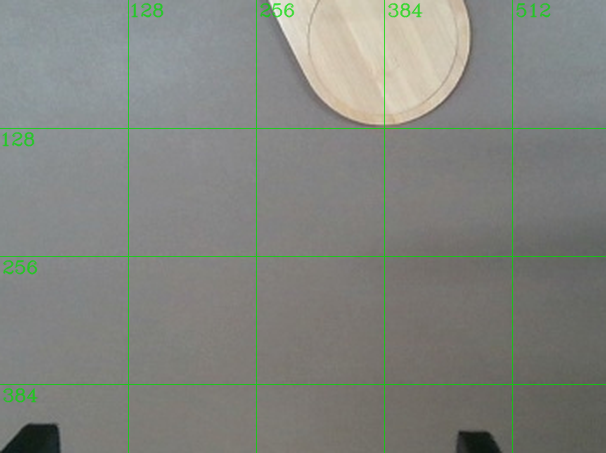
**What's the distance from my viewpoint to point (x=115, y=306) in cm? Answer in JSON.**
{"result_cm": 59.4}

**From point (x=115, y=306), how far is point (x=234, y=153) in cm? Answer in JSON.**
{"result_cm": 17.4}

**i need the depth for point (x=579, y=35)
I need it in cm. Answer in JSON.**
{"result_cm": 53.7}

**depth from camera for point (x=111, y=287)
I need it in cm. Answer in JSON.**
{"result_cm": 59.0}

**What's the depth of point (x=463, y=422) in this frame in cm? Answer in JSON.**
{"result_cm": 60.7}

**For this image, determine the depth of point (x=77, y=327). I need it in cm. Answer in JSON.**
{"result_cm": 59.9}

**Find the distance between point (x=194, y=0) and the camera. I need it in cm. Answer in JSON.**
{"result_cm": 53.9}

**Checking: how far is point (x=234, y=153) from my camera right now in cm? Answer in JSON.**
{"result_cm": 56.4}

